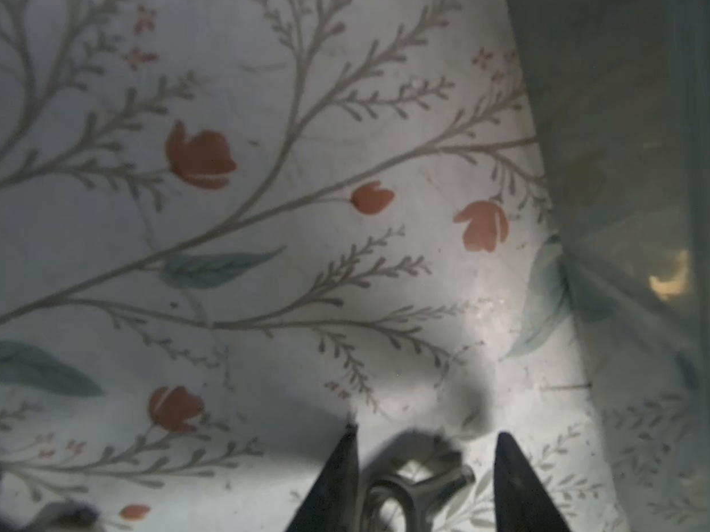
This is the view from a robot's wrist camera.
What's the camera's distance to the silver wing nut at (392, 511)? 110 mm
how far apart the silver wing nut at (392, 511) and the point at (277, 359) 55 mm
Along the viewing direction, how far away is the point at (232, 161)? 76 mm
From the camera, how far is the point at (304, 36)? 67 mm
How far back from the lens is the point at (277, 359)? 92 mm
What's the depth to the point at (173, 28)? 68 mm
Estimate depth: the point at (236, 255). 83 mm
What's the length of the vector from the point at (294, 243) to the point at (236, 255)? 12 mm
